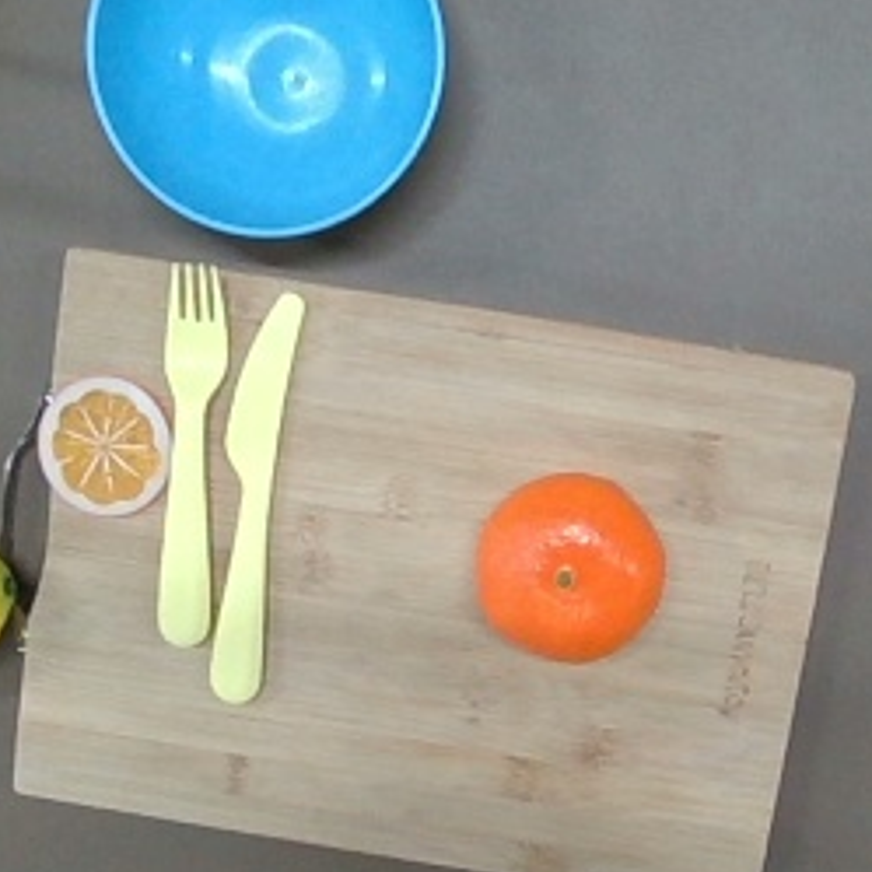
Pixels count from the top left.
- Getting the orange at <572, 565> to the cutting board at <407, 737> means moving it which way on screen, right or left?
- Left.
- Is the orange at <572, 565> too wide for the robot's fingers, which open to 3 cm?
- Yep.
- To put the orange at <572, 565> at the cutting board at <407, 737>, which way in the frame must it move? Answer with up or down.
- Down.
